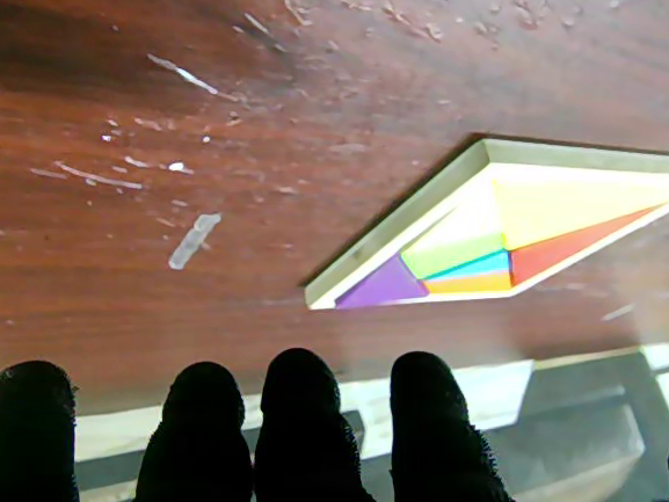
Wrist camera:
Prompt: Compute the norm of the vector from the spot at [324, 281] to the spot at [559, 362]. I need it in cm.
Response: 69.6 centimetres

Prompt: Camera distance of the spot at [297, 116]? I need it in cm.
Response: 20.3 centimetres

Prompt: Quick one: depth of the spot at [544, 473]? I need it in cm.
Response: 86.7 centimetres

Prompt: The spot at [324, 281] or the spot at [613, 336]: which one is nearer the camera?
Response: The spot at [324, 281]

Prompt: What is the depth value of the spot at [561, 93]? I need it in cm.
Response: 22.6 centimetres

